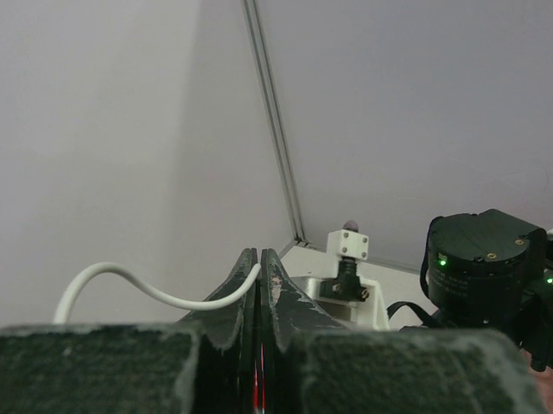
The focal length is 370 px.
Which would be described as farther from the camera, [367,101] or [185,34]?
[367,101]

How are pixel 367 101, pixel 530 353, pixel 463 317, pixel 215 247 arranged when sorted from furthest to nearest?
pixel 215 247 > pixel 367 101 > pixel 530 353 > pixel 463 317

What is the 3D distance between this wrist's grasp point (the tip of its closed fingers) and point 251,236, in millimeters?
876

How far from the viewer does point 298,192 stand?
1116mm

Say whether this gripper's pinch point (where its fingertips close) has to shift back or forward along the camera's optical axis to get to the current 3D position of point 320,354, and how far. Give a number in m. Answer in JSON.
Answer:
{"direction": "back", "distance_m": 0.117}

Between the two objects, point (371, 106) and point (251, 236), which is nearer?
point (371, 106)

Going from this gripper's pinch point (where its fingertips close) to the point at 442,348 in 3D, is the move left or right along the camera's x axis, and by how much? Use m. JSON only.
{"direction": "right", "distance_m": 0.021}

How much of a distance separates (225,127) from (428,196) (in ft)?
1.653

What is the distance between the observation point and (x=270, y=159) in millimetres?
1043

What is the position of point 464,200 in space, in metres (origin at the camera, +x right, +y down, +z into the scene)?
(0.416, -0.014, 0.839)

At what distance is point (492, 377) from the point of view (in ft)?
0.102

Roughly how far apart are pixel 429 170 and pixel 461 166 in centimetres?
6.9

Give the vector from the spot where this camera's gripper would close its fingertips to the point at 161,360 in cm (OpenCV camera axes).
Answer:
(-0.3, -0.6, -11.8)

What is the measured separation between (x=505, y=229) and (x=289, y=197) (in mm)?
893

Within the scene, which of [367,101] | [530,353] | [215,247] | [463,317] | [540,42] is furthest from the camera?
[215,247]

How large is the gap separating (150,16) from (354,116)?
0.488 metres

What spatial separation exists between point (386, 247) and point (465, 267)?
82.6cm

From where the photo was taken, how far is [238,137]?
92.8cm

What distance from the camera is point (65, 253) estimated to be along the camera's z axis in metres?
0.625

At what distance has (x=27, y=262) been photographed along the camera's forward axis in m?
0.579

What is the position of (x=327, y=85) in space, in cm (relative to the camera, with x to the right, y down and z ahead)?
(12.1, -28.8, 89.0)

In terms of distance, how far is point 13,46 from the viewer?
52.4 centimetres

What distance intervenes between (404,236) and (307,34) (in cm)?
55.5

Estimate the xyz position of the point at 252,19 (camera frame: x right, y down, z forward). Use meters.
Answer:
(-0.058, -0.455, 0.899)

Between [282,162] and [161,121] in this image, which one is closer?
[161,121]

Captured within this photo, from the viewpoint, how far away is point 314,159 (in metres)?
1.021

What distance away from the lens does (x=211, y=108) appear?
0.845m
